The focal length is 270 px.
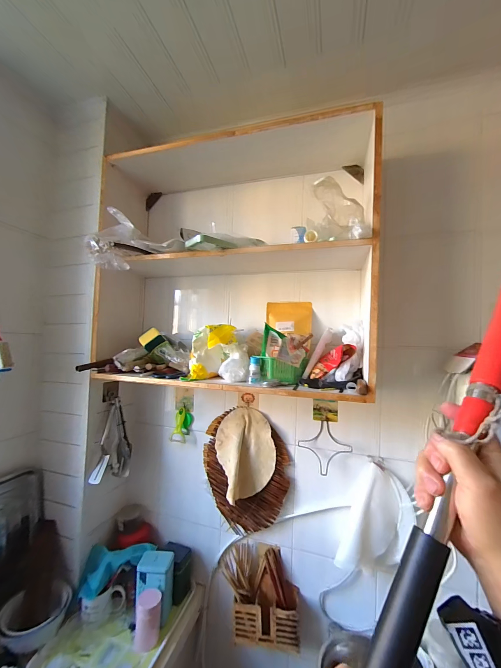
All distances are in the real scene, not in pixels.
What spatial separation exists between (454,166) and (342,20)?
0.447 metres

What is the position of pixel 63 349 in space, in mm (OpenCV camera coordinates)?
(-598, 49, 872)

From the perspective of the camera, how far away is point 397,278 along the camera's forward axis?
2.626 feet

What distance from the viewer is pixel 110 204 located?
2.647ft

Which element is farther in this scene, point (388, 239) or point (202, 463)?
point (202, 463)

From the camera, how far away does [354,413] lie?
80.9cm

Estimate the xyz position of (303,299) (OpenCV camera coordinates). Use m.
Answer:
(0.169, -0.110, 0.867)

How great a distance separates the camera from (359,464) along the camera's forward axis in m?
0.790

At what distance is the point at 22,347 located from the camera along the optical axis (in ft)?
2.280

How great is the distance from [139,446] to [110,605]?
0.410 metres

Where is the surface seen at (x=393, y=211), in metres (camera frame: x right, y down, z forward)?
(0.419, -0.359, 0.794)

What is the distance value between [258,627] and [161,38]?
1.576 m

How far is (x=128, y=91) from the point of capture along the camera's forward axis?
0.822 metres

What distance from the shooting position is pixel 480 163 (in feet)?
2.356

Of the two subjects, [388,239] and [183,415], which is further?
[183,415]

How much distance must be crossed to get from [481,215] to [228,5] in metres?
0.796

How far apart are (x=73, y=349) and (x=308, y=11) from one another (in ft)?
3.600

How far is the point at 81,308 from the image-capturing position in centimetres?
90.7

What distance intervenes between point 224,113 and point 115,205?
44.5cm

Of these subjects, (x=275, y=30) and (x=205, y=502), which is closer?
(x=275, y=30)

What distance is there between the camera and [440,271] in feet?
2.556
